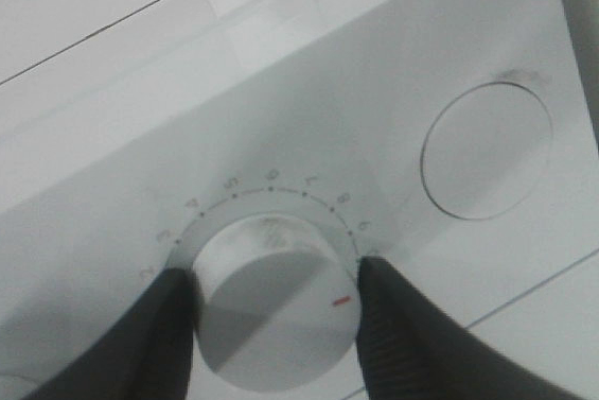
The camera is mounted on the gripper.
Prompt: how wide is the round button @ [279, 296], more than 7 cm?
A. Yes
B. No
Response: B

